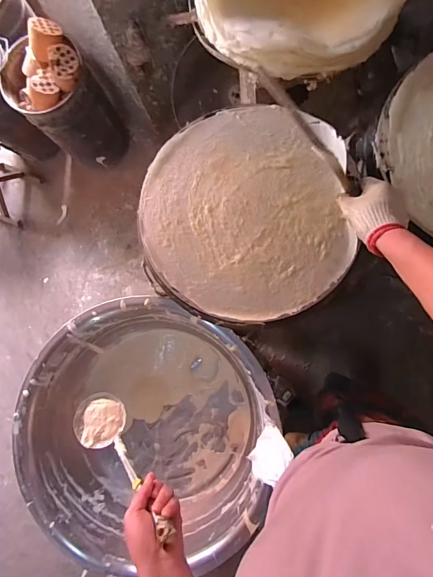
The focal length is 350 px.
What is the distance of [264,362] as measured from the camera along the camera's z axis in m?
1.45

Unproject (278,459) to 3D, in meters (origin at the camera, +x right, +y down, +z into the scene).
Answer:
(0.092, 0.254, 0.518)

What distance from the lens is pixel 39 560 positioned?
149.6 cm

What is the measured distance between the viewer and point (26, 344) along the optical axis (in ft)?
5.35

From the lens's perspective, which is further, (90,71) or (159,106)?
(159,106)

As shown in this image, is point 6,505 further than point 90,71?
Yes

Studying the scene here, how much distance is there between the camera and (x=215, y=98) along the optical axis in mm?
1459

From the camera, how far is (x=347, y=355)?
1.41 m

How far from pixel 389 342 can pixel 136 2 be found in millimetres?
1438

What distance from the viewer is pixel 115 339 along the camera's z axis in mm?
898

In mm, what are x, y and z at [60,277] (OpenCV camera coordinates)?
(-705, -51, 1597)

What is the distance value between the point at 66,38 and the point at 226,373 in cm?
122.3

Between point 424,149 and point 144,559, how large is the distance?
0.73m

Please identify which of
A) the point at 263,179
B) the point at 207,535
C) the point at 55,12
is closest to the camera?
the point at 263,179

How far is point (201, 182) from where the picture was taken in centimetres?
63.3

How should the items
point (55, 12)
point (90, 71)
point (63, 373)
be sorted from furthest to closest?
point (90, 71), point (55, 12), point (63, 373)

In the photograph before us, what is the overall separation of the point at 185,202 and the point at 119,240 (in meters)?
1.05

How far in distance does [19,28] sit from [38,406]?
1.49 m

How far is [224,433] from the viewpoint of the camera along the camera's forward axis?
2.849ft

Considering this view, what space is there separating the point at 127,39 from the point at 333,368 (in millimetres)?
1372

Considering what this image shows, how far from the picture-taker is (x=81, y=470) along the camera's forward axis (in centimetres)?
85.2

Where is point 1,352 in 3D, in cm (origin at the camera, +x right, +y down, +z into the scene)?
(-95.9, 28.5, 157.4)

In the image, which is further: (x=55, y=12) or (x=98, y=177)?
(x=98, y=177)
